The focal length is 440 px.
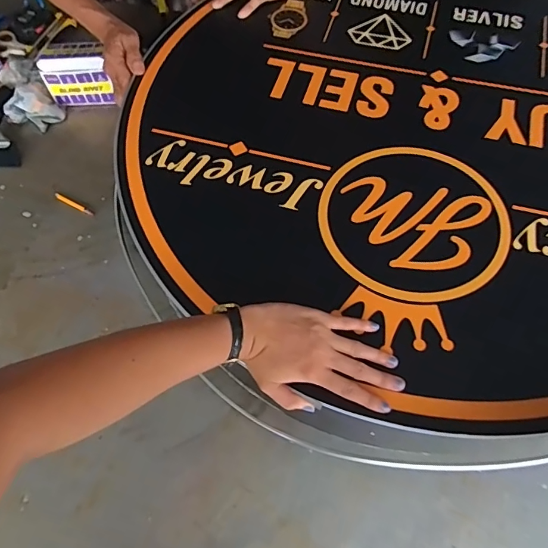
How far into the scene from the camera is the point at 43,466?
1.897 ft

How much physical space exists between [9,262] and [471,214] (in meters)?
0.706

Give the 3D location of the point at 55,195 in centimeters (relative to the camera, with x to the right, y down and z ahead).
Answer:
(-39.0, -14.1, 79.1)

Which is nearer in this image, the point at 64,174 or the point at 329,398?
the point at 329,398

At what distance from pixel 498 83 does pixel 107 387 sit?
698 mm

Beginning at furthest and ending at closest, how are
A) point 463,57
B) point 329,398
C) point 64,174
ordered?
point 64,174, point 463,57, point 329,398

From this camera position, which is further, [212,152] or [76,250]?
[76,250]

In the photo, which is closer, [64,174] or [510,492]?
[510,492]

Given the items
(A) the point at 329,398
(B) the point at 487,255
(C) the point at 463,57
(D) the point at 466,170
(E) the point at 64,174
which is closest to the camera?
(A) the point at 329,398

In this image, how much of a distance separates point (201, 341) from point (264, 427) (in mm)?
251

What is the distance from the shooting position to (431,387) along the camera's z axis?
0.568m

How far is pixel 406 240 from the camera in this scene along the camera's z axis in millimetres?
554

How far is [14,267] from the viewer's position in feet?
2.371

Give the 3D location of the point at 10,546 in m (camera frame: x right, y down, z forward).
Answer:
(-0.323, 0.334, 0.543)

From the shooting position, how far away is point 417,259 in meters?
0.540

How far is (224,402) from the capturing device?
0.602 meters

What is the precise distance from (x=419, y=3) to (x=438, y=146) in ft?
1.090

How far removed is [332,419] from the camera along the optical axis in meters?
0.606

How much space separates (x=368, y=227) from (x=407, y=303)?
11.1 cm

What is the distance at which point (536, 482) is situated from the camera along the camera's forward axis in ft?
1.861

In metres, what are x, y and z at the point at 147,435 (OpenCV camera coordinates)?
(-0.169, 0.215, 0.593)

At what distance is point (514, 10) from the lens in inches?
30.29

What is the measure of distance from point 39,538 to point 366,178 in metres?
0.616
